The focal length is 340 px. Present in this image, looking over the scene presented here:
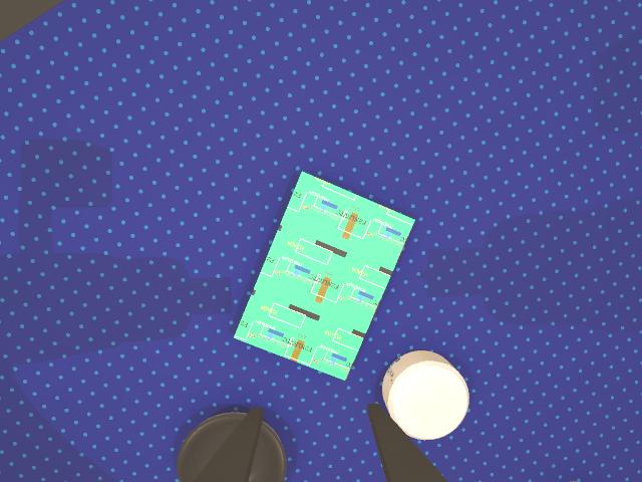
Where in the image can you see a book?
(323, 276)

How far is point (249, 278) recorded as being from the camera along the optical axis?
362mm

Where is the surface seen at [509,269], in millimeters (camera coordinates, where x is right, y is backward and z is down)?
(208, -375, 32)

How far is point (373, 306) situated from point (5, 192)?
0.390 m

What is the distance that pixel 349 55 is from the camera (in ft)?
1.145

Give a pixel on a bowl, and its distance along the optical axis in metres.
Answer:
(215, 437), 0.370 metres

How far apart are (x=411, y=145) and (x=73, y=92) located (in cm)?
34.6

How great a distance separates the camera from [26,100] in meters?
0.337

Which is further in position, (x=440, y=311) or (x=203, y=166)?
(x=440, y=311)

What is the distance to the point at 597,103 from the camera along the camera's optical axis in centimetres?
36.5

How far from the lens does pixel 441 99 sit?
14.06 inches

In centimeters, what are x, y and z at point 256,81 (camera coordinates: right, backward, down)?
(-6.6, -34.7, -16.2)

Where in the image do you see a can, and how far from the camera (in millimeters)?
[425,395], 345 millimeters

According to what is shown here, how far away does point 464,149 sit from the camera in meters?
0.362

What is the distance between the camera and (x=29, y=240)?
34.8 cm

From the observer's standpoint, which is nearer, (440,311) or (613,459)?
(440,311)

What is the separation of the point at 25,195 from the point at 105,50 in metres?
0.166

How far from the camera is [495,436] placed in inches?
15.38

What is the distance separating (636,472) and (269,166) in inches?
21.90

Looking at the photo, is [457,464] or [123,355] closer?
[123,355]
